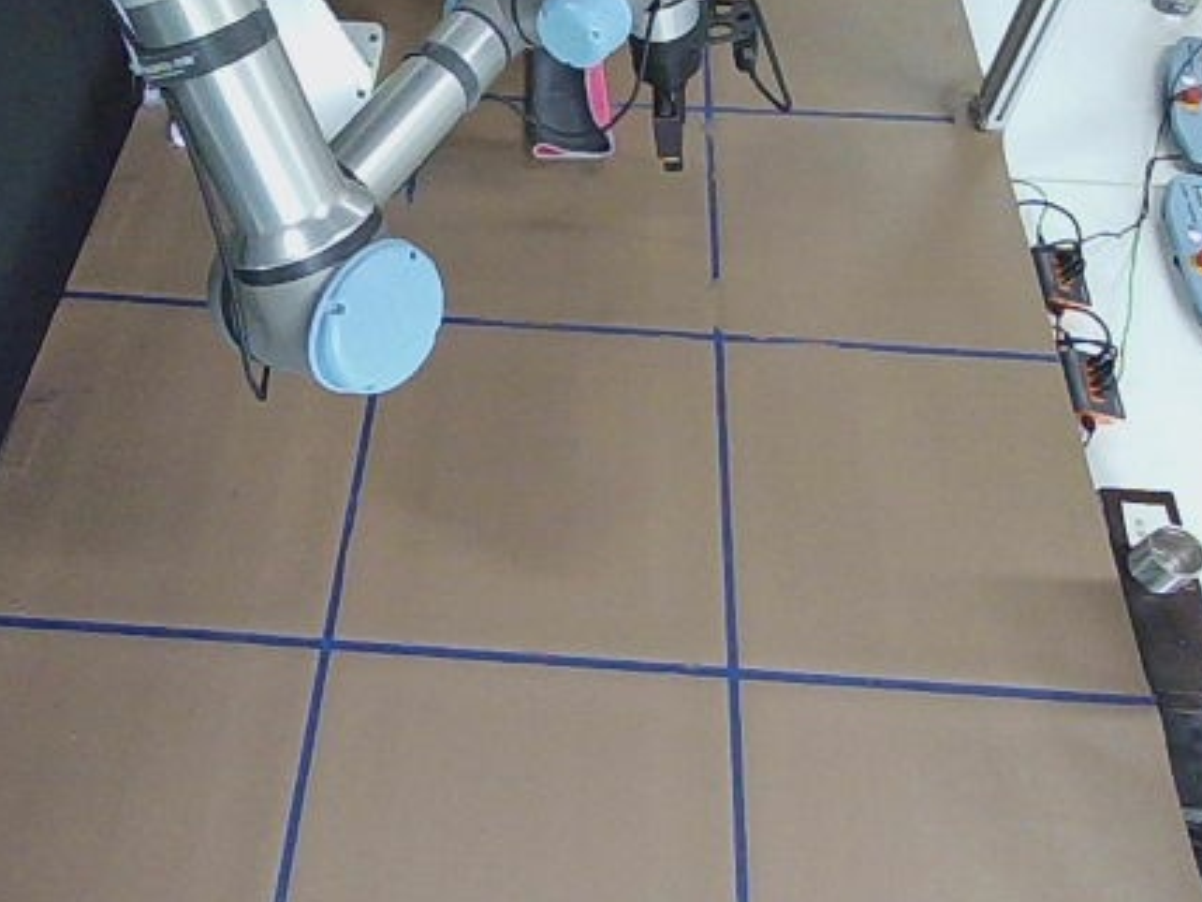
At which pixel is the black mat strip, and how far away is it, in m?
(1186, 661), 1.052 m
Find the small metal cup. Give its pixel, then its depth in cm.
(1158, 560), 108.3 cm
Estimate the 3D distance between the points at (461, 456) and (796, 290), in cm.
46.8
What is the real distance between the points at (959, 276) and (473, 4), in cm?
70.3
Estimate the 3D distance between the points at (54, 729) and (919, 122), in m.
1.296
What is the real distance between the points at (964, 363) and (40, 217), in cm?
119.4
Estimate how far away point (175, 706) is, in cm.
98.7
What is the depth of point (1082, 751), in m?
0.964
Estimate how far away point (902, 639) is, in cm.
103.1
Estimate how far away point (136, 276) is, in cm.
129.0
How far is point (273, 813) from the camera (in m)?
0.936
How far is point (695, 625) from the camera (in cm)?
103.4
